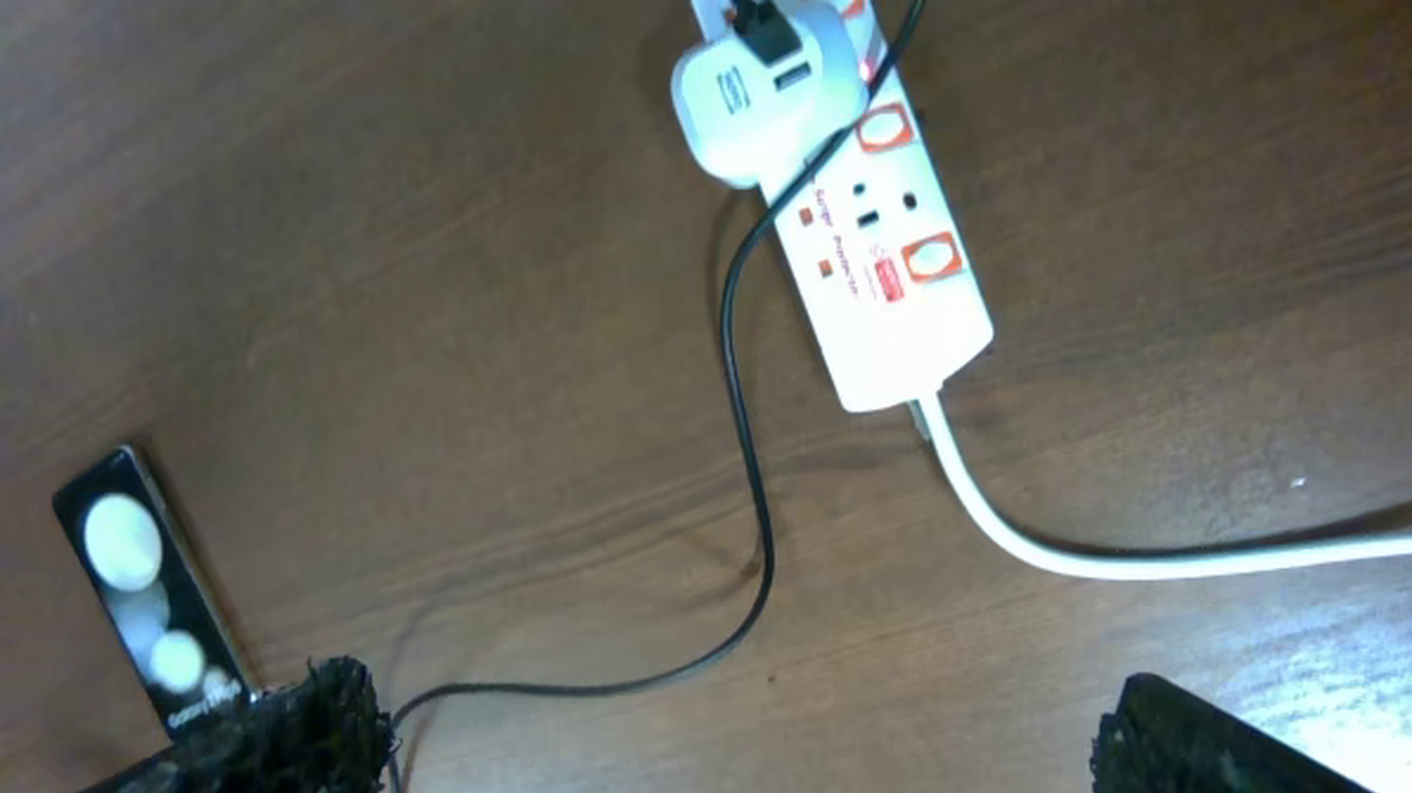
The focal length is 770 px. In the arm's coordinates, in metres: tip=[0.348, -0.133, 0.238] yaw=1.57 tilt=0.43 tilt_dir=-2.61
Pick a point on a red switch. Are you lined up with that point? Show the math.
Red switch: pixel (932, 256)
Spot straight below the gripper: (883, 471)
Offset right in the image ≈ 0.019 m
Offset up in the image ≈ 0.087 m
Image right, in the arm's axes = (cos(yaw), sin(yaw)) = (cos(1.57), sin(1.57)) = (0.001, 1.000)
Image up, in the arm's axes = (-sin(yaw), cos(yaw)) = (-1.000, 0.001)
Move = offset right * image right + offset up * image up = 0.019 * (0.001, 1.000) + 0.087 * (-1.000, 0.001) = (-0.087, 0.019) m
Goal = tip + move = (0.348, -0.133) + (-0.087, 0.019) = (0.261, -0.114) m
Distance to move = sqrt((-0.087)^2 + 0.019^2) = 0.089 m
Lined up (within 0.02 m)? 0.089 >= 0.02, so no
